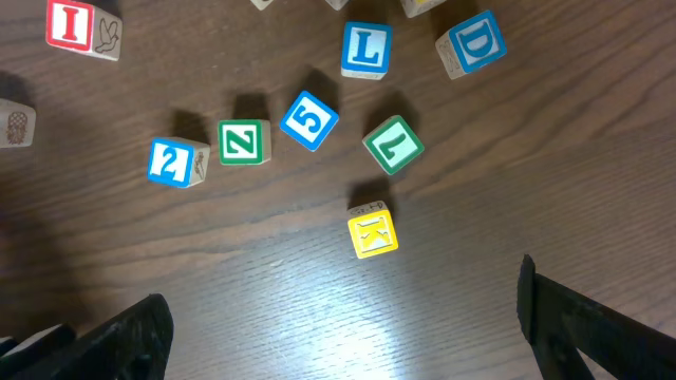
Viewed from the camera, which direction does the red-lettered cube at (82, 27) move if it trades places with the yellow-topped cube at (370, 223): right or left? Right.
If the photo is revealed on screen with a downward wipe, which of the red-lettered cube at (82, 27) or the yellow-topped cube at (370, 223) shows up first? The red-lettered cube.
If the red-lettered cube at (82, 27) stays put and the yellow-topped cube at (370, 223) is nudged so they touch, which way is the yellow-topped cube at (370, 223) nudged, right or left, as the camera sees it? Left.
